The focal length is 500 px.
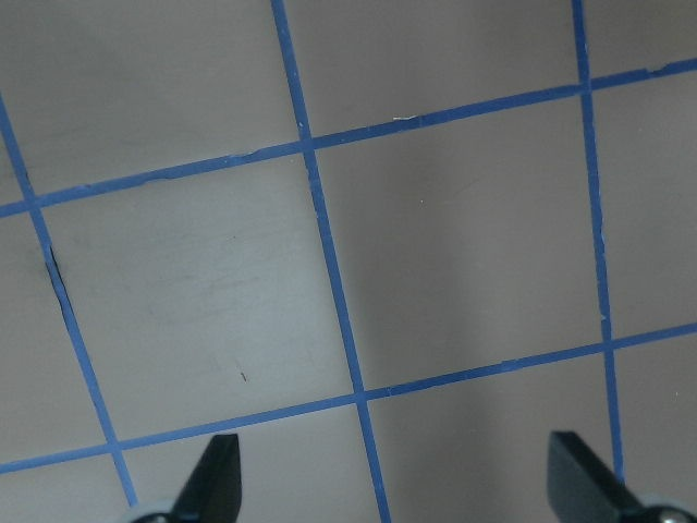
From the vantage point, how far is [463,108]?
424 mm

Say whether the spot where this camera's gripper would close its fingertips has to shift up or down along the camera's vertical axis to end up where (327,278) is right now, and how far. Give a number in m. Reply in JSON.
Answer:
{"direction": "up", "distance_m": 0.043}

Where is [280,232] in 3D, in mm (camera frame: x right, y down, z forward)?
(-64, -25, 441)

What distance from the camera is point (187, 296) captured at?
450mm

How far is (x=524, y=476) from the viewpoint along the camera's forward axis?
1.649 feet

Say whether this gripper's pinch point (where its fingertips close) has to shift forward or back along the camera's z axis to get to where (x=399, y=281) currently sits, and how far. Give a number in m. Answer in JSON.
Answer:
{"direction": "forward", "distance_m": 0.294}

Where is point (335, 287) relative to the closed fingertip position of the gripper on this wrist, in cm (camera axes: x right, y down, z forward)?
(-2.7, -3.5, 29.3)

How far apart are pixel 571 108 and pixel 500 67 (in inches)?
2.79

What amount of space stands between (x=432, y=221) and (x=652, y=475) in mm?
350

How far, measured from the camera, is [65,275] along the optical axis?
0.442 meters

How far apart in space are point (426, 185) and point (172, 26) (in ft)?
0.798

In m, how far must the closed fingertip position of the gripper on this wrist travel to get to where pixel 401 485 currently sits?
0.379

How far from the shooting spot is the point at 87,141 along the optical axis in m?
0.418

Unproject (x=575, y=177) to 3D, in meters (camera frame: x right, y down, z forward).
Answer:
(0.194, -0.073, 0.440)

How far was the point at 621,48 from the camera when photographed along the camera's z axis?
1.372 feet

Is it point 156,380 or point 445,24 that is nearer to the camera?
point 445,24

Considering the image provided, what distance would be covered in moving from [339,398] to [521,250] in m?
0.217

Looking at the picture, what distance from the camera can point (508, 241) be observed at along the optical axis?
0.450 m

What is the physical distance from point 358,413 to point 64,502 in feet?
0.990

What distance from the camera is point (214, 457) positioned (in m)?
0.130

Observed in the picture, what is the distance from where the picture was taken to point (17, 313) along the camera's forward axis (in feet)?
1.468

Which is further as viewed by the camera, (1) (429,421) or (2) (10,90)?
(1) (429,421)

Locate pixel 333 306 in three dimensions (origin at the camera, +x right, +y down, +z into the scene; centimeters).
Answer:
(-1.8, 4.2, 45.7)

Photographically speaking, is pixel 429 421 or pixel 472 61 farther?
pixel 429 421

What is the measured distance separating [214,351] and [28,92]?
265 mm
